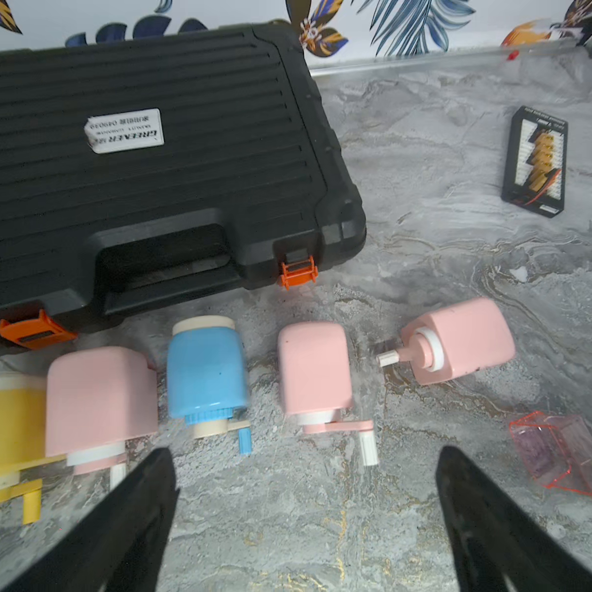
how far forward along the approach axis is the pink tray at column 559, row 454 relative to the finger tips
Measure in cm. Answer: About 14.9 centimetres.
teleop check: sideways distance from claw to the pink tray? Measure in cm. Answer: Right 24.1 centimetres.
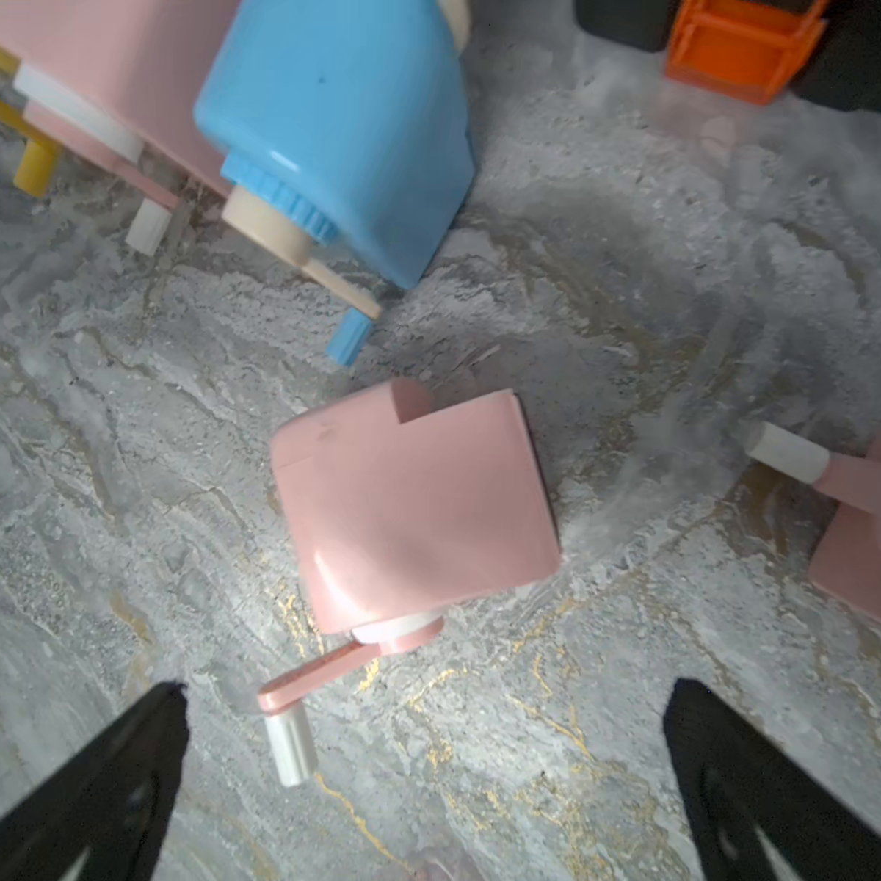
how far forward along the approach axis is the pink pencil sharpener at column 412, row 512 relative to the finger tips
Measure in cm. Answer: About 5.4 centimetres.
teleop check: sideways distance from claw to the pink pencil sharpener at column 412, row 512? Measure in cm. Answer: Left 0.7 centimetres.
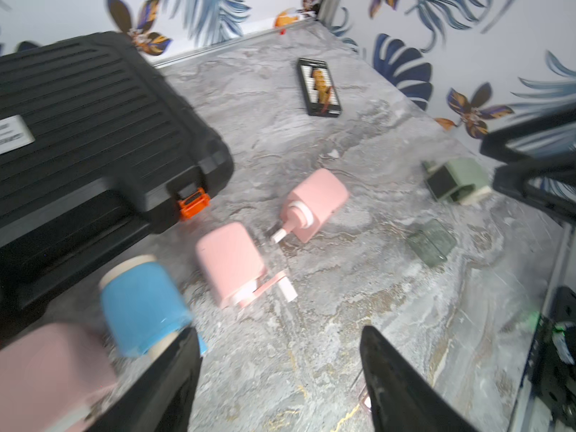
how far forward along the approach axis is the green sharpener at column 458, row 179 relative to the finger tips
Measure in cm. Answer: About 31.7 centimetres.
teleop check: sideways distance from claw to the green tray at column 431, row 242? Measure in cm. Answer: Right 24.9 centimetres.
